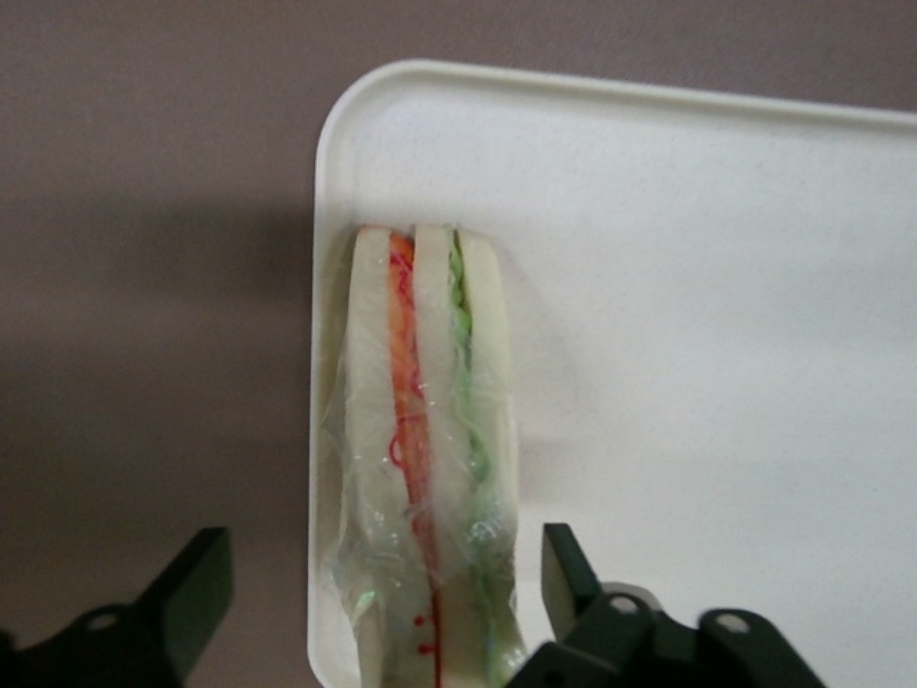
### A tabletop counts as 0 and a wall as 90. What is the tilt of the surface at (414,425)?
29 deg

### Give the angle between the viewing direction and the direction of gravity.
15 deg

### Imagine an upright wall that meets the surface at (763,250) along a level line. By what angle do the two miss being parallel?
90 deg

